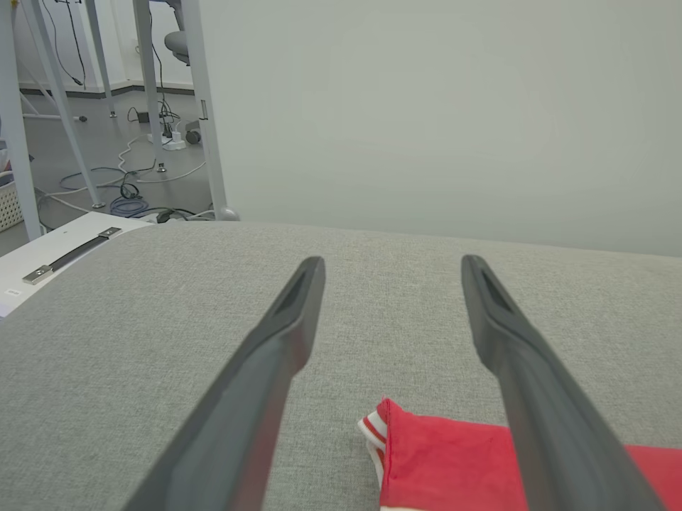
**Question:** depth from camera for pixel (281, 100)
[cm]
**Answer:** about 60.5 cm

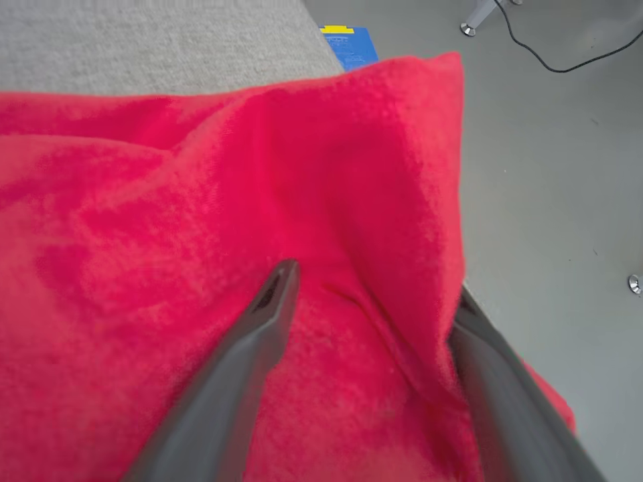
**Question:** depth from camera for the pale floor @ (594, 167)
[cm]
**Answer:** about 85.3 cm

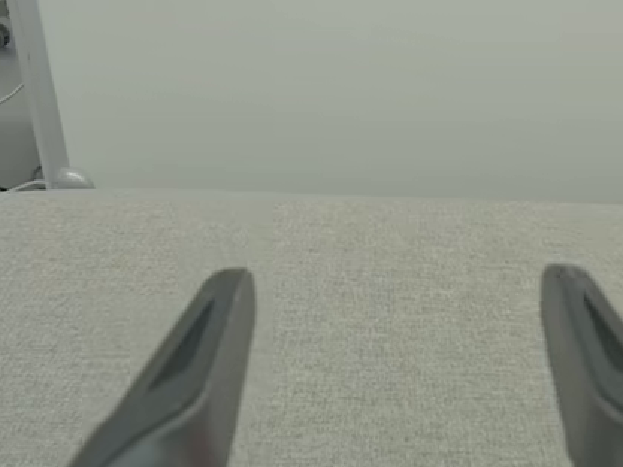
**Question:** depth from camera for pixel (363, 72)
[cm]
**Answer:** about 67.4 cm

